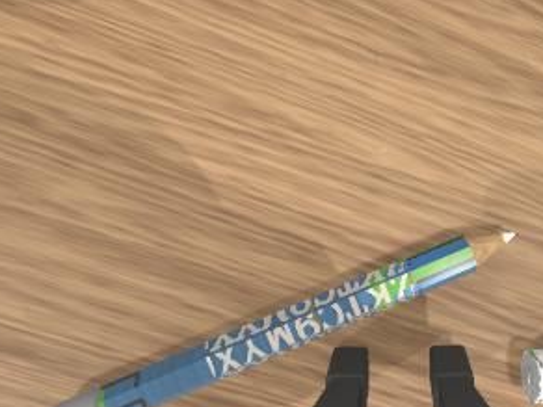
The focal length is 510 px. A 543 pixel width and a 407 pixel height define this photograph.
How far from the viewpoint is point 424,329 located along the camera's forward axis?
0.455 feet

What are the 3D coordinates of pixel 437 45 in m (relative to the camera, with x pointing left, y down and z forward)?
(-0.046, -0.043, 0.134)

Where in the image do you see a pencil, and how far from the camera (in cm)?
(268,337), 13.3 cm

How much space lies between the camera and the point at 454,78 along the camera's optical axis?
5.27 inches

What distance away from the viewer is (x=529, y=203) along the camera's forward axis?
0.133m

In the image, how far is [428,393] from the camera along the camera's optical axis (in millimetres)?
140

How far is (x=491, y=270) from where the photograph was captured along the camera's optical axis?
0.445 feet

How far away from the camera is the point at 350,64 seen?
13.6 cm

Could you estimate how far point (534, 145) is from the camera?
0.132 metres

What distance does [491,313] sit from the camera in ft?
0.447
